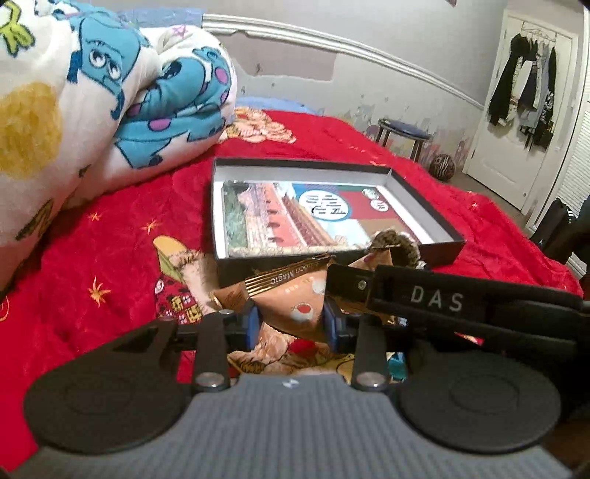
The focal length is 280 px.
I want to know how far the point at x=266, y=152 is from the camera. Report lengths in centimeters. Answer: It's about 52.9 cm away.
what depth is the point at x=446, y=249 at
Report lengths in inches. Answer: It's 12.3 in away.
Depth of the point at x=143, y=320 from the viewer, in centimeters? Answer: It's roughly 19.7 cm from the lens.
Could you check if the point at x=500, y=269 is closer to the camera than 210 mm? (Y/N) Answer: N.
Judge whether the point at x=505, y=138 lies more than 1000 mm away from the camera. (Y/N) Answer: Y.
